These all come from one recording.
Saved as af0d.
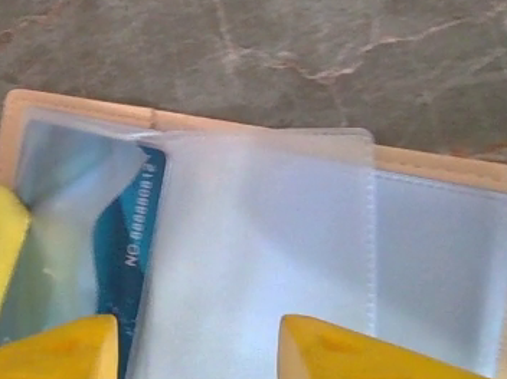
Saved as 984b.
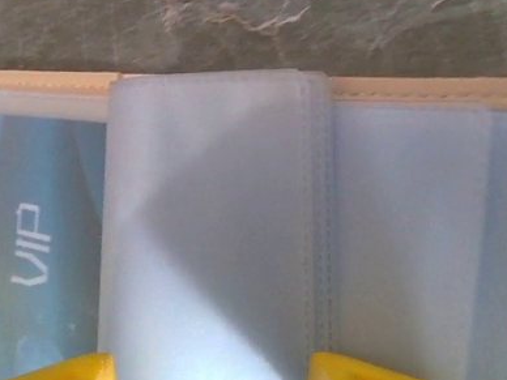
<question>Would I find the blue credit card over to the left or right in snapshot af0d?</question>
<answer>left</answer>
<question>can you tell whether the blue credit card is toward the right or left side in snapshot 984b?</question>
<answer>left</answer>
